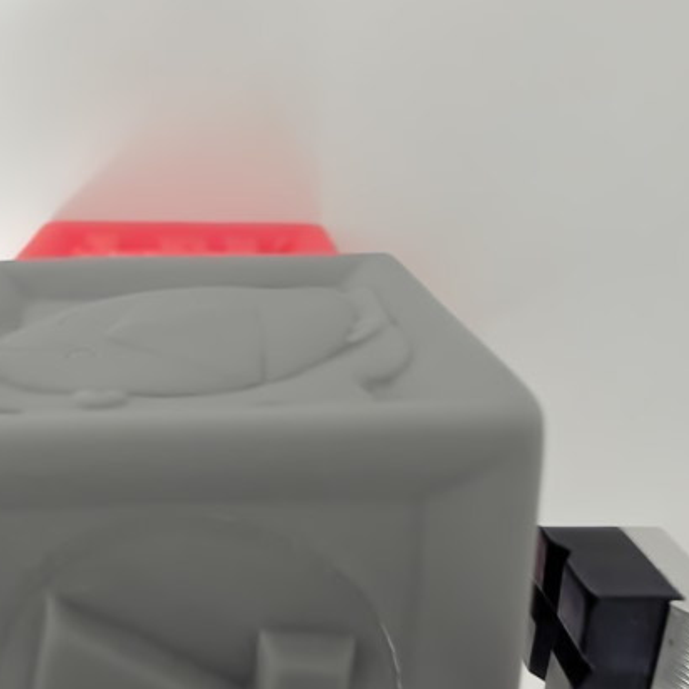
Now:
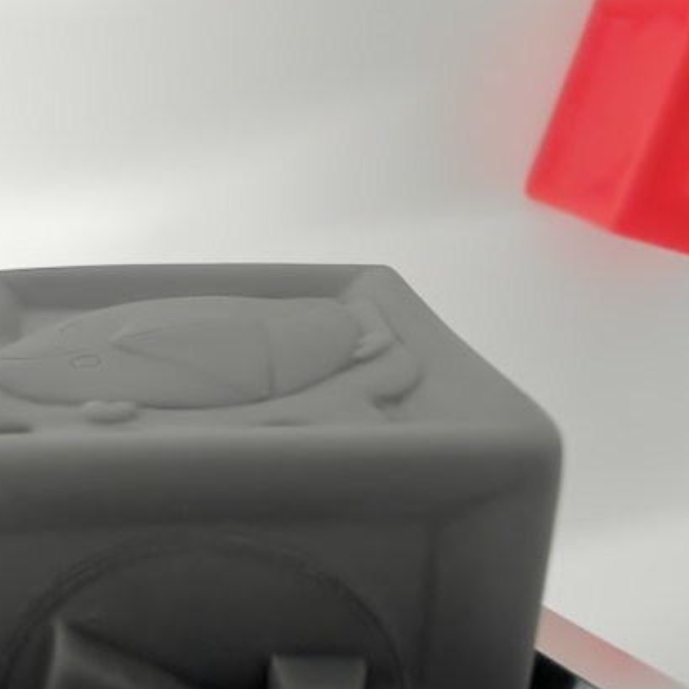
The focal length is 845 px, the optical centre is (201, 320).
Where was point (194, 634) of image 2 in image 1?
moved
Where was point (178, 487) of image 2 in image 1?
moved
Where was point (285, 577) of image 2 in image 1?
moved
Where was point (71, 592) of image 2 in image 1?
moved
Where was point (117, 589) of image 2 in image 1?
moved
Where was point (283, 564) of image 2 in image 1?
moved
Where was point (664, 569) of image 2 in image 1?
out of view
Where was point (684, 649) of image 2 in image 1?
out of view
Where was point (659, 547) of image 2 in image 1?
out of view
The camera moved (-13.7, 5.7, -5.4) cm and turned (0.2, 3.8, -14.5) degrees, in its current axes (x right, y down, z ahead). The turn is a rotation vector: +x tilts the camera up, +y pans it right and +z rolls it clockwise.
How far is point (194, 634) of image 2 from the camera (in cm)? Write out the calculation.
Match in image 1: it moved, so can't triangulate
Depth ~ 7.1 cm
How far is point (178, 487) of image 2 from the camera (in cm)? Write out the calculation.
Match in image 1: it moved, so can't triangulate
Depth ~ 6.8 cm
